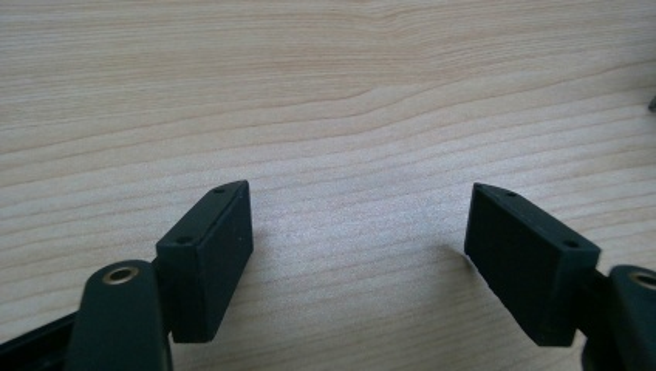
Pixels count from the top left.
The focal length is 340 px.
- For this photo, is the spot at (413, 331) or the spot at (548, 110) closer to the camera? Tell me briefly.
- The spot at (413, 331), I think.
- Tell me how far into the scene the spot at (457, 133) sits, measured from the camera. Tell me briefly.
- About 5.2 inches from the camera.
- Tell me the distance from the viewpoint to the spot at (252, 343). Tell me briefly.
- Close to 3.7 inches.
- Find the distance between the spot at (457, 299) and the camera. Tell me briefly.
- 4.0 inches.
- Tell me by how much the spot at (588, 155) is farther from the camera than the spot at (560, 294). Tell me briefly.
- 2.6 inches behind.
